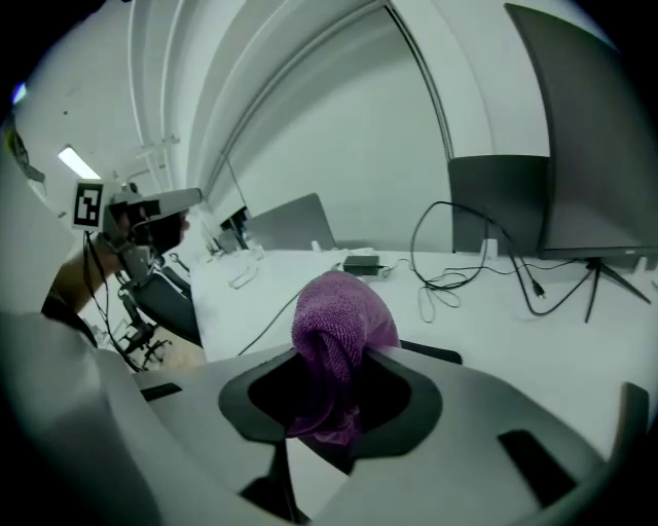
Q1. Do you have the fuzzy purple cloth in sight? Format: JSON
A1. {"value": true}

